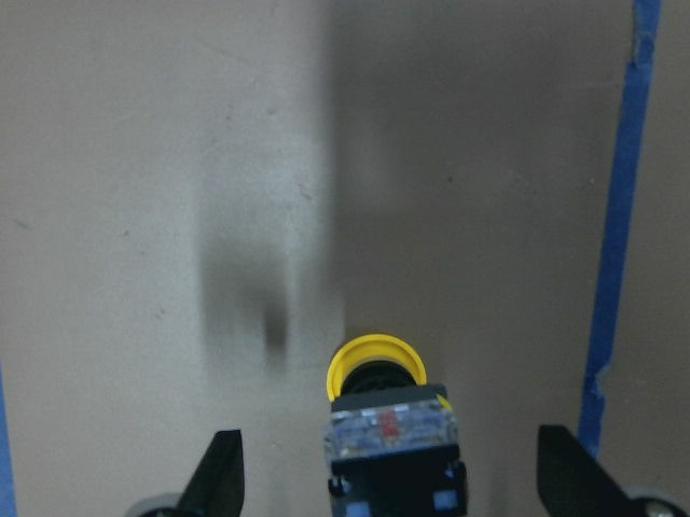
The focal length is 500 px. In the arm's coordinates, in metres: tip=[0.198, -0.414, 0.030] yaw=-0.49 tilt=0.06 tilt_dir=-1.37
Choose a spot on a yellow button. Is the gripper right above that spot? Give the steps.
Yellow button: at (384, 414)
Spot straight below the gripper: (386, 439)
Gap right in the picture ≈ -0.003 m
Gap up in the picture ≈ 0.019 m
Picture right, in the arm's axes = (cos(yaw), sin(yaw)) = (cos(-0.49), sin(-0.49)) = (0.882, -0.471)
Picture up, in the arm's axes = (-sin(yaw), cos(yaw)) = (0.471, 0.882)
Move = gap right · picture right + gap up · picture up = -0.003 · (0.882, -0.471) + 0.019 · (0.471, 0.882) = (0.006, 0.018) m
Target = tip + move = (0.198, -0.414) + (0.006, 0.018) = (0.204, -0.396) m
Distance to move = √(0.006² + 0.018²) = 0.019 m
Lined up (within 0.02 m)? 0.019 < 0.02, so yes
